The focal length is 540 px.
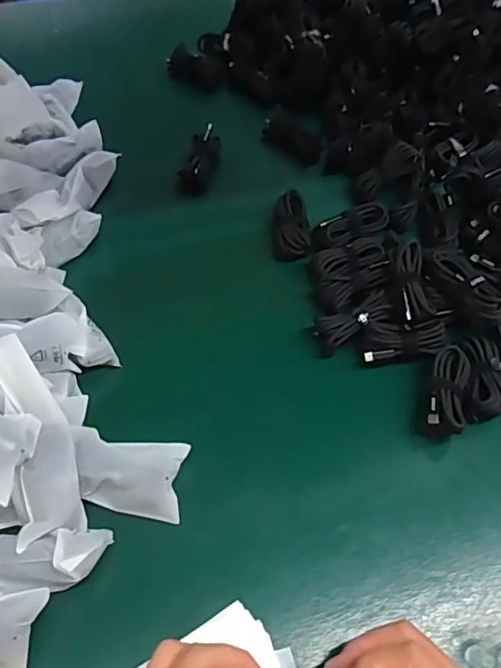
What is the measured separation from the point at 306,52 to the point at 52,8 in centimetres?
42.6

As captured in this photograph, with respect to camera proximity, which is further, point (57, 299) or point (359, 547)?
point (57, 299)

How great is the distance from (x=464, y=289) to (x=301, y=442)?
0.655ft

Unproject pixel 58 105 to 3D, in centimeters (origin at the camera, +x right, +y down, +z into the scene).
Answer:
(-22.8, -27.0, 63.8)

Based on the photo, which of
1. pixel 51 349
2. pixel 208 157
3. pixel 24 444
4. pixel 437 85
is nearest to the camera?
pixel 24 444

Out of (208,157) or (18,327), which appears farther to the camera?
(208,157)

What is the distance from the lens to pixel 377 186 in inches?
23.21

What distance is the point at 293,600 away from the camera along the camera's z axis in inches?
14.98

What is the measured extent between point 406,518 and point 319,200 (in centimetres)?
35.6

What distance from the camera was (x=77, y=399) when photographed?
0.425m

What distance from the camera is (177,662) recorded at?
292 mm

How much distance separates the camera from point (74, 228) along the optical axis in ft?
1.726

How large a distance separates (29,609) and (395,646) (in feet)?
0.734

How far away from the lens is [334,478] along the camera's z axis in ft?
1.411

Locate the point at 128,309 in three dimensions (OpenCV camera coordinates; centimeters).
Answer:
(-11.8, -2.4, 52.0)

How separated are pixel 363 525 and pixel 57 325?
0.288 meters

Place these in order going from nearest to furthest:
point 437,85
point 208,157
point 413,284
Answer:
point 413,284, point 208,157, point 437,85

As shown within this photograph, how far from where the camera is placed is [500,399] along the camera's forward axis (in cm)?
43.6

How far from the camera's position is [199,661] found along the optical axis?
29.4 centimetres

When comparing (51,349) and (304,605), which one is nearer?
(304,605)

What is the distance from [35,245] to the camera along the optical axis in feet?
1.639

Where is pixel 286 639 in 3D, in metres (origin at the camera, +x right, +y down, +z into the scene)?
(0.024, 0.207, 0.365)

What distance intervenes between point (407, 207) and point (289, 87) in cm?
25.3
